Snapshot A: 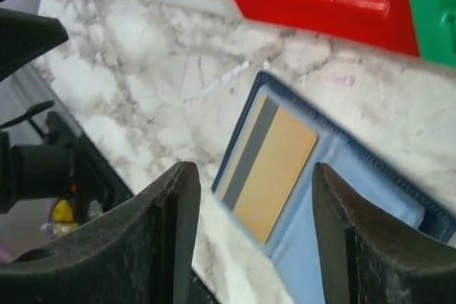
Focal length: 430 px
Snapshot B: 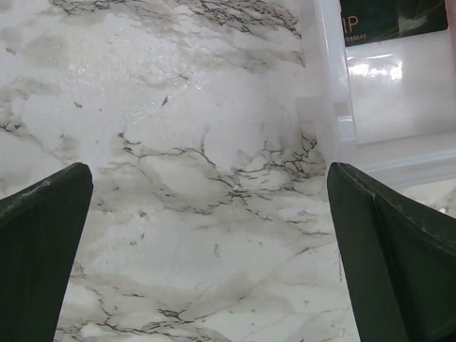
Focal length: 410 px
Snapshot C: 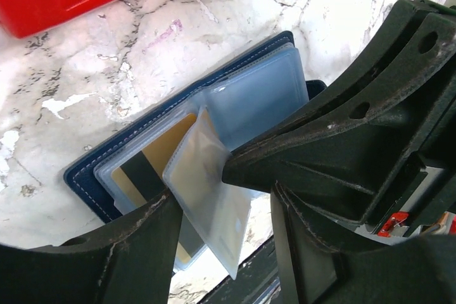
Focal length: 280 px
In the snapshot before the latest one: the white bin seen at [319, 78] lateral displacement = right: 5.2 cm
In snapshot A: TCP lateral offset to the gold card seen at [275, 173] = right: 0.9 cm
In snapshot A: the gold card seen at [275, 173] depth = 27.2 cm
